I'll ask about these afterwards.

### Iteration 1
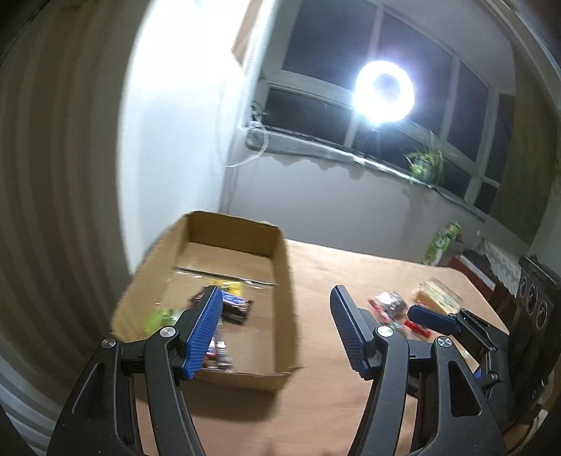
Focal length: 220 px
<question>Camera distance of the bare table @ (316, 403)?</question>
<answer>About 6.7 inches.</answer>

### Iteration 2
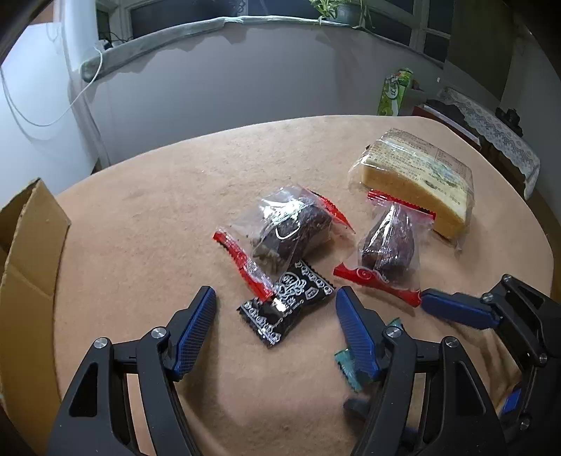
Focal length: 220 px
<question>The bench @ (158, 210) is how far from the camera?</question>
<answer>The bench @ (158, 210) sits about 6.3 inches away.</answer>
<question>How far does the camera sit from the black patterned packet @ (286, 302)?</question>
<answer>Depth: 4.3 inches.</answer>
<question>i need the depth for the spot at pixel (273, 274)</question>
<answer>4.6 inches, roughly.</answer>

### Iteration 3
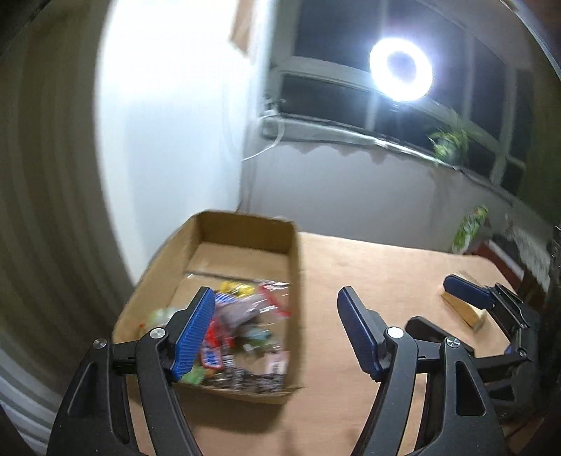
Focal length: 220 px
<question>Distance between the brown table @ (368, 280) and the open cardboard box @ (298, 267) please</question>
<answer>approx 5.8 inches</answer>
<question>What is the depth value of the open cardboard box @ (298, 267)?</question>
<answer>Estimated at 10.5 inches.</answer>
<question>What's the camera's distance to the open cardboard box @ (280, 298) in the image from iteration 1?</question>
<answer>Approximately 10.6 inches.</answer>

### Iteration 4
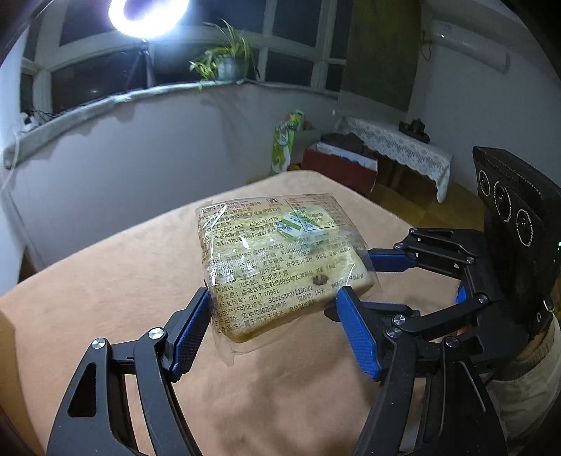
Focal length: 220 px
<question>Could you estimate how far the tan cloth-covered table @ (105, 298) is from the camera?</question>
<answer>7.2 inches.</answer>
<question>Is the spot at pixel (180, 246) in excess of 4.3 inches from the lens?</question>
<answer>Yes.</answer>
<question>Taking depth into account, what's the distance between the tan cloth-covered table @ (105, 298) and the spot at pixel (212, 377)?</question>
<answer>Straight line: 6.1 inches.</answer>
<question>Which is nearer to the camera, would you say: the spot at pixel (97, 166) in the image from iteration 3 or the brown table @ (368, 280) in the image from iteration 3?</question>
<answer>It looks like the spot at pixel (97, 166) in the image from iteration 3 is nearer.</answer>
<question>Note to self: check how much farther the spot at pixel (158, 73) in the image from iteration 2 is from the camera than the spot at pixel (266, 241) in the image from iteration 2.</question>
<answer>Just about 11.1 inches.</answer>
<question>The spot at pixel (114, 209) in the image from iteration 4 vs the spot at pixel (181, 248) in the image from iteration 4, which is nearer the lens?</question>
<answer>The spot at pixel (181, 248) in the image from iteration 4 is nearer.</answer>
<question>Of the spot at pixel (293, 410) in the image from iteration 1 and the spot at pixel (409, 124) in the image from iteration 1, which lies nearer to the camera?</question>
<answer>I'd say the spot at pixel (293, 410) in the image from iteration 1.</answer>
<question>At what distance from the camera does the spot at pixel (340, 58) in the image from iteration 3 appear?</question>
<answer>Approximately 41.9 inches.</answer>
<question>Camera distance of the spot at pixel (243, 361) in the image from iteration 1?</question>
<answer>The camera is 7.8 inches from the spot at pixel (243, 361) in the image from iteration 1.</answer>
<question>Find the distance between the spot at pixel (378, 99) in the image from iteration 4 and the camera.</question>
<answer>Roughly 49.1 inches from the viewpoint.</answer>
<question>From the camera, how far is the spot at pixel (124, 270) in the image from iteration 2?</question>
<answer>Estimated at 4.9 inches.</answer>
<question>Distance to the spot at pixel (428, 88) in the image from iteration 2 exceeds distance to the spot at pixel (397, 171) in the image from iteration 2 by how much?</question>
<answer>Something like 21.4 inches.</answer>
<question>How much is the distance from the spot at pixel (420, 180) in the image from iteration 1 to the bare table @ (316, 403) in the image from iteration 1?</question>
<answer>My estimate is 39.5 inches.</answer>
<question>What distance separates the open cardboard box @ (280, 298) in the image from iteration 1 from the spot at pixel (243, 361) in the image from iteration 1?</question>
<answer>Straight line: 3.9 inches.</answer>
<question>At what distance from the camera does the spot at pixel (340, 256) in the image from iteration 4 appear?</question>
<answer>Around 5.5 inches.</answer>
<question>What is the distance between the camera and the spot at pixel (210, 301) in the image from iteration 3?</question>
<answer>That's 4.3 inches.</answer>
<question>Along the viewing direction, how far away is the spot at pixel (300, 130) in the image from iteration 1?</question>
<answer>I'd estimate 56.9 inches.</answer>
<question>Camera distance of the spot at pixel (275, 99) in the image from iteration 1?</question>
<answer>Somewhere near 52.1 inches.</answer>
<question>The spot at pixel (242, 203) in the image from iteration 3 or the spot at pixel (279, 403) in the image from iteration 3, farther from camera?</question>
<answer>Looks like the spot at pixel (242, 203) in the image from iteration 3.</answer>
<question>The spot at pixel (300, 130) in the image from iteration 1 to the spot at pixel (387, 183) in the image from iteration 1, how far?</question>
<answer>Looks like 34.2 inches.</answer>
